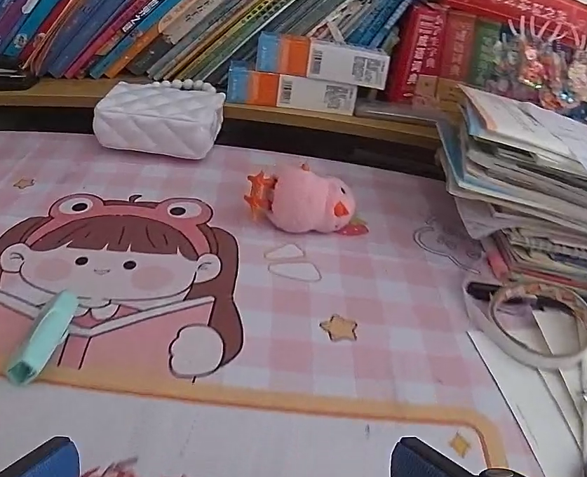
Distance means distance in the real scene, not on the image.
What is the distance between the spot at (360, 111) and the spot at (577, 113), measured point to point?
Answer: roughly 28.4 centimetres
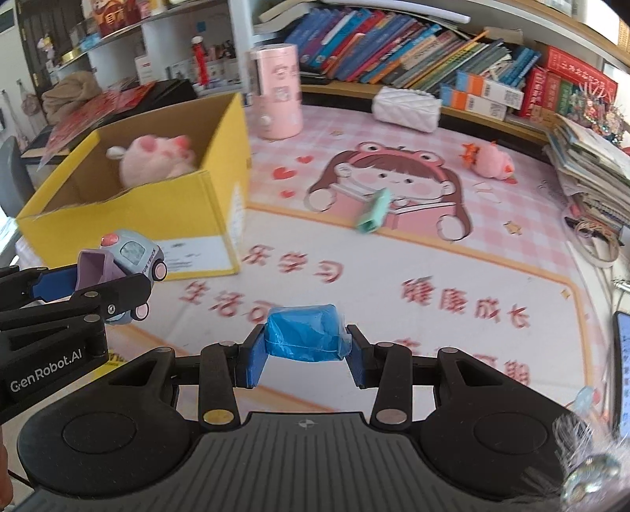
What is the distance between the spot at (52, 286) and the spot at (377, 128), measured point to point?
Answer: roughly 53.5 centimetres
